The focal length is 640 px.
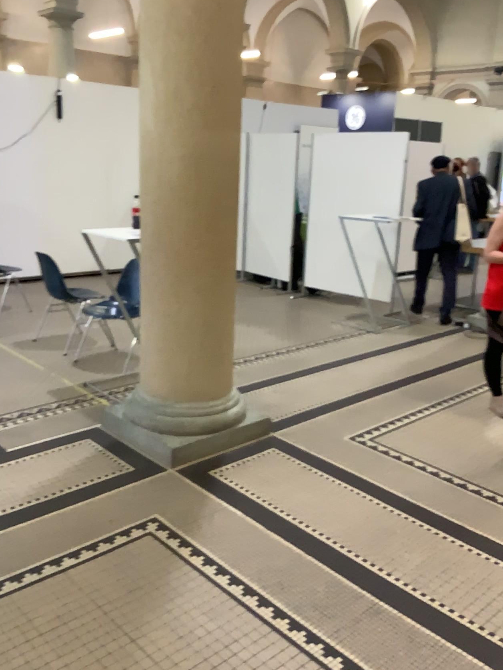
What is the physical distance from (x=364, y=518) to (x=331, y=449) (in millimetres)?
725

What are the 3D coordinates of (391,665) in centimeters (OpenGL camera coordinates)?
(45, -108, -212)

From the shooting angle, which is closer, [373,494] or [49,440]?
[373,494]

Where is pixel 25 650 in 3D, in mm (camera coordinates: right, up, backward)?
(-737, -1028, -2128)

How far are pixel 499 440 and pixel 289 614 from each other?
6.89 ft

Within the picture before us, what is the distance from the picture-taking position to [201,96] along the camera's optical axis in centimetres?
314

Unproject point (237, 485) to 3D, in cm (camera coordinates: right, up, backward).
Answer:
(-7, -75, -323)

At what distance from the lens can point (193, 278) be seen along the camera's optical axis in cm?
338

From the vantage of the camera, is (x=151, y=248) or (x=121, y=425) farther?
(x=121, y=425)

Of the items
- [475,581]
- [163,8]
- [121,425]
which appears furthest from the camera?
[121,425]

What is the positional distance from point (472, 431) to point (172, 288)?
2.06 metres

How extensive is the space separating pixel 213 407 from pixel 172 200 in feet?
3.84

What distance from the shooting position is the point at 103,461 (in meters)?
3.41

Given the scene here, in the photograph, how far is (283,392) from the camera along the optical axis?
446 centimetres

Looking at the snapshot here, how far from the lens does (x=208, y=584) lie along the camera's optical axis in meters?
2.48

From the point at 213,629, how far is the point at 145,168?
2.15m

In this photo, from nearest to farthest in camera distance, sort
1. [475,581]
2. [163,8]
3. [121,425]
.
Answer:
[475,581]
[163,8]
[121,425]

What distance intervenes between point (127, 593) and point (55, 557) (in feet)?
1.24

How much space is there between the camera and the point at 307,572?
2.56 metres

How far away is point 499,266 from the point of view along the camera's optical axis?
3.91 metres

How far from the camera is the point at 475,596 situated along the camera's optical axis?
2472mm

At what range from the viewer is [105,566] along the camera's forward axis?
256 centimetres
